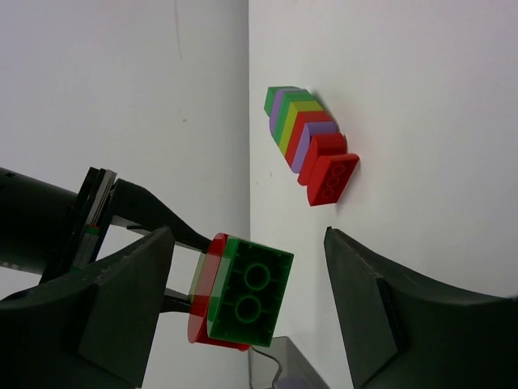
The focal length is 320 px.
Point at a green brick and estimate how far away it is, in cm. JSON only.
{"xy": [247, 295], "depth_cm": 14.7}
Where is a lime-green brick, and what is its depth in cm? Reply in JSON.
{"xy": [270, 93], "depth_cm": 37.9}
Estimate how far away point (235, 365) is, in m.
0.817
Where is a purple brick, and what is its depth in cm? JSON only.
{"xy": [322, 127], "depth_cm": 31.4}
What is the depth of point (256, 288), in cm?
14.8
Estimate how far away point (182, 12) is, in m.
0.667
